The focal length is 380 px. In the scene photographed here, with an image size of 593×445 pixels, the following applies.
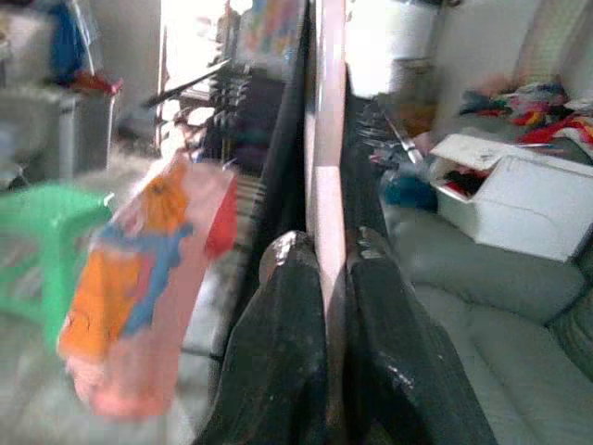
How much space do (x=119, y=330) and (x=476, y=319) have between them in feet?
2.82

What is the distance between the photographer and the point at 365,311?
6.5 cm

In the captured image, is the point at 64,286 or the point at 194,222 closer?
the point at 194,222

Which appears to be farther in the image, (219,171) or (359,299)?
(219,171)

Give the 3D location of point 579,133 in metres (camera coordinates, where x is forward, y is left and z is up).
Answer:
(1.364, -1.037, 0.317)

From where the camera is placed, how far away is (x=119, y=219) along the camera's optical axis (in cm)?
60.3

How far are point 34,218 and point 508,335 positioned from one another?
4.367 ft

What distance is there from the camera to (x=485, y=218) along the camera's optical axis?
3.506ft

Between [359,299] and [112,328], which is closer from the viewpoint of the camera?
[359,299]

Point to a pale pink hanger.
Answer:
[327, 139]

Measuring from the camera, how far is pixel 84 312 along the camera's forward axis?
0.59 m

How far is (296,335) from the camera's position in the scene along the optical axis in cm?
6.0

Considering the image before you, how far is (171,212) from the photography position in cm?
70.2

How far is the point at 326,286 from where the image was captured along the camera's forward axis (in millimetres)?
76

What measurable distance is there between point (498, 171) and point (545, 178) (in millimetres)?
143

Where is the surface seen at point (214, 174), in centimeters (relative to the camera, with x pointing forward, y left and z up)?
(80.4, 17.6, 9.6)

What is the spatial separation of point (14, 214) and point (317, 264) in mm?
1289

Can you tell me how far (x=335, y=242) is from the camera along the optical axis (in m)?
0.08
